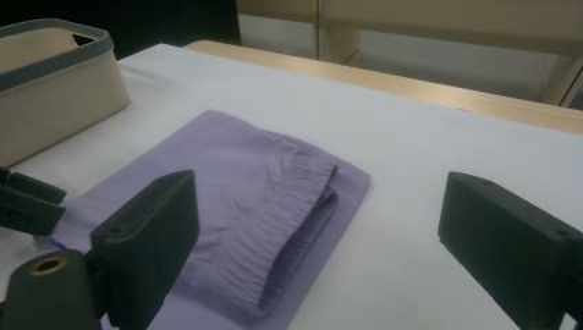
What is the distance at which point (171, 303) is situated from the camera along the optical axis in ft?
0.63

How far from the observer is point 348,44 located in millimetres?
2012

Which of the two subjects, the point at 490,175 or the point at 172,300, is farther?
the point at 490,175

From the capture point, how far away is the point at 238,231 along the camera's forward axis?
0.18m

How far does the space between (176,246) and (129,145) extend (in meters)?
0.30

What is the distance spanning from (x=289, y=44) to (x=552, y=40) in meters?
1.65

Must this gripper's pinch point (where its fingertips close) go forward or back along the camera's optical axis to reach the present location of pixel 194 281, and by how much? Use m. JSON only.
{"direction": "forward", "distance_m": 0.068}

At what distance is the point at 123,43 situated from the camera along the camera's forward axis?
1.03 metres

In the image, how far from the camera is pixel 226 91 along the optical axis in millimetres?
416

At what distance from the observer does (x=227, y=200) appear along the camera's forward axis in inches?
8.67

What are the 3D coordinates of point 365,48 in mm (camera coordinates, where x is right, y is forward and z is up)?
(565, 2250, 888)

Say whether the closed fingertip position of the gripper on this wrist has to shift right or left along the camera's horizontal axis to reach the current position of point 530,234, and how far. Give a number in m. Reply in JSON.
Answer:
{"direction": "right", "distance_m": 0.044}

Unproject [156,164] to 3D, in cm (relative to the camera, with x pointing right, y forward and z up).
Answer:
(-12.8, 28.5, 0.2)

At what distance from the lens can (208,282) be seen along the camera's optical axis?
17.5 centimetres

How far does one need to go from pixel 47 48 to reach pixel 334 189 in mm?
486

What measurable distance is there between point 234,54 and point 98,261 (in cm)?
57.1

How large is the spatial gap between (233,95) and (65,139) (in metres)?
0.21

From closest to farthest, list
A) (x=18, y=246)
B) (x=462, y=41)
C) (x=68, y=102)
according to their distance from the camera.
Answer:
(x=18, y=246) → (x=68, y=102) → (x=462, y=41)

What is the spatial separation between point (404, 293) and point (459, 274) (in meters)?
0.04

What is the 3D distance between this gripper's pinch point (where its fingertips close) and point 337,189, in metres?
0.15

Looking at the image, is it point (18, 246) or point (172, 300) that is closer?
point (172, 300)

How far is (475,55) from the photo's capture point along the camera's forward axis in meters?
2.07

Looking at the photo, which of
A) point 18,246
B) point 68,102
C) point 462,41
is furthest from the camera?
point 462,41

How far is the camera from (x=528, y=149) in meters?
0.29

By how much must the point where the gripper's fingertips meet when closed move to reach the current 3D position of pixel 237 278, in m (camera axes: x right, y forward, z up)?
(-0.039, 0.055, -0.055)

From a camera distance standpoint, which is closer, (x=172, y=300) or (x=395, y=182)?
(x=172, y=300)

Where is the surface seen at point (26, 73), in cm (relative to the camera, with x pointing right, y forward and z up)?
(-26.1, 29.3, 9.2)
